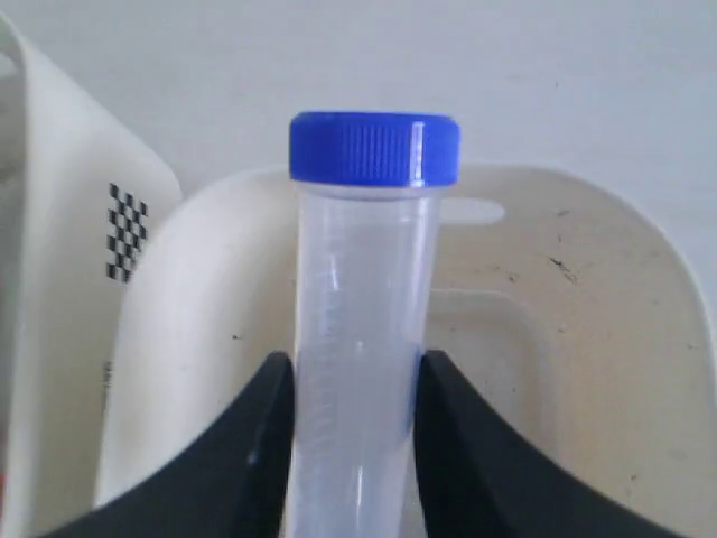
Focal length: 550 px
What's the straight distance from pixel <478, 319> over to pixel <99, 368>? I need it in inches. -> Roughly 7.2 in
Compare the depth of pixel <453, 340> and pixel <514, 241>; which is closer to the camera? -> Pixel <514, 241>
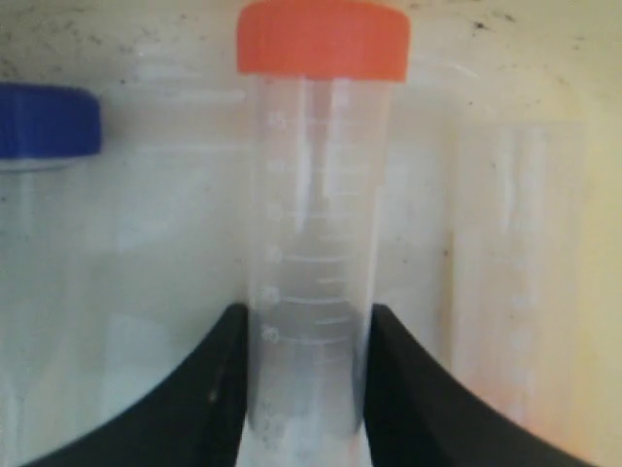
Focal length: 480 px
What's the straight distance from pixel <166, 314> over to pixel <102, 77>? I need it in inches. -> Roughly 2.2 in
